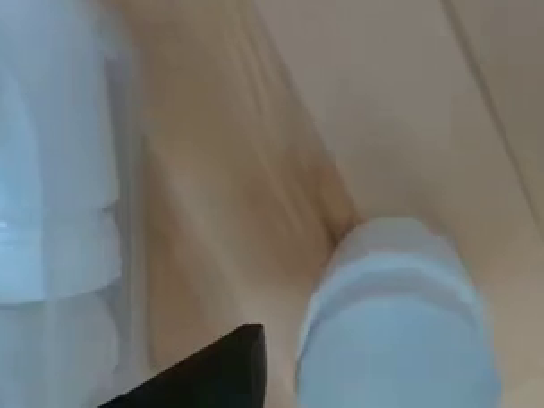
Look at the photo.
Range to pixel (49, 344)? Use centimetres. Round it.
~14 cm.

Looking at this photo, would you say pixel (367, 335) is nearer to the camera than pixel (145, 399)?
Nope.

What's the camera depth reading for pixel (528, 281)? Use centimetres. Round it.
~15 cm.

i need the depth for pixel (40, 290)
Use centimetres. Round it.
~14 cm.

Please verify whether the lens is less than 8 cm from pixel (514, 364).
Nope.

